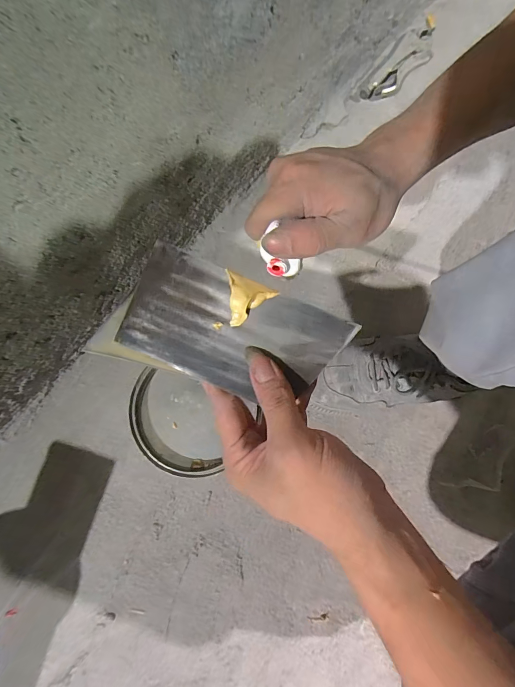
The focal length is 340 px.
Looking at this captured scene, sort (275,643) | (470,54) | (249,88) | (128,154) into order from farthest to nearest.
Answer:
(275,643)
(249,88)
(128,154)
(470,54)

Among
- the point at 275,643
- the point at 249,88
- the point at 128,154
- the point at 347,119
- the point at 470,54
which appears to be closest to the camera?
the point at 470,54

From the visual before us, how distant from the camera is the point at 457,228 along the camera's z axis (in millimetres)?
574

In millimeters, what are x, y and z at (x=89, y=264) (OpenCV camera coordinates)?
(-189, -88, 384)

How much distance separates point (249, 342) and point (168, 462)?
0.23 m

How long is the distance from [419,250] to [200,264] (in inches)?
18.06

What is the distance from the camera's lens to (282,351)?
226mm

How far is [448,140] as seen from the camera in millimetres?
249

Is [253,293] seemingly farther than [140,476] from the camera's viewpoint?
No

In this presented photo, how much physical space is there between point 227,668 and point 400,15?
1021 mm

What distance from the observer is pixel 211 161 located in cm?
43.5

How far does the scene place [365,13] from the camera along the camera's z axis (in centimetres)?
48.9

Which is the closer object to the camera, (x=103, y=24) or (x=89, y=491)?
(x=103, y=24)

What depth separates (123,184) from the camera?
0.34 metres

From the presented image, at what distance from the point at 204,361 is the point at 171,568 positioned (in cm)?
36.5

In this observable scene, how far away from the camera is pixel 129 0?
0.777ft

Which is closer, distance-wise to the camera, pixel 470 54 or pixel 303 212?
pixel 303 212

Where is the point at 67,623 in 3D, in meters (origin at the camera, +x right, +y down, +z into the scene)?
(-0.240, 0.355, 0.432)

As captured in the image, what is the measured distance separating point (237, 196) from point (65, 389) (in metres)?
0.39

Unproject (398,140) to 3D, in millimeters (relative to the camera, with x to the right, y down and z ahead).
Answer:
(98, -141, 237)

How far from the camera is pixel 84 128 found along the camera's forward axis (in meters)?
0.27

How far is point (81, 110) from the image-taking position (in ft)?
0.85

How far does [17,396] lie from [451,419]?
1.948 ft
